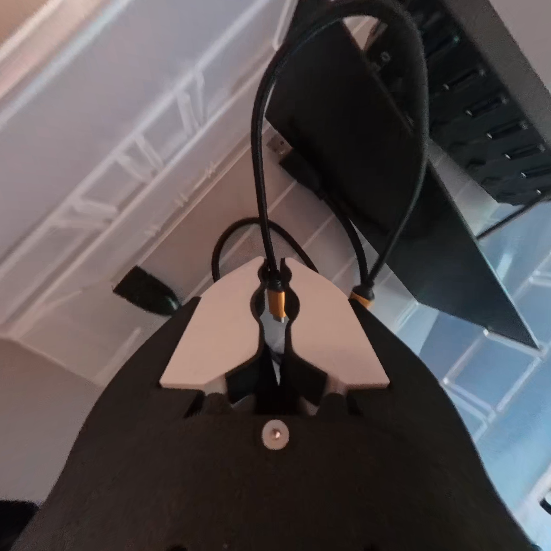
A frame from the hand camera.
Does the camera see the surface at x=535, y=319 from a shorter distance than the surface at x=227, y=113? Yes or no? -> No
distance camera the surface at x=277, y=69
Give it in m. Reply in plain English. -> Depth: 0.077 metres.
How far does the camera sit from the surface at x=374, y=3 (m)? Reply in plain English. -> About 0.063 metres from the camera.
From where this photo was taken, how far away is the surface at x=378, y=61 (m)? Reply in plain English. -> Roughly 0.131 metres.
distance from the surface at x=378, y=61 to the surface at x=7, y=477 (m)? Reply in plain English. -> About 0.324 metres apart.
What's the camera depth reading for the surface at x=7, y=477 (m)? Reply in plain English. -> I'd say 0.137 metres.
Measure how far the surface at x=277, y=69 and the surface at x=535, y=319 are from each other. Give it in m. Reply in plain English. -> Estimated: 0.189 metres.
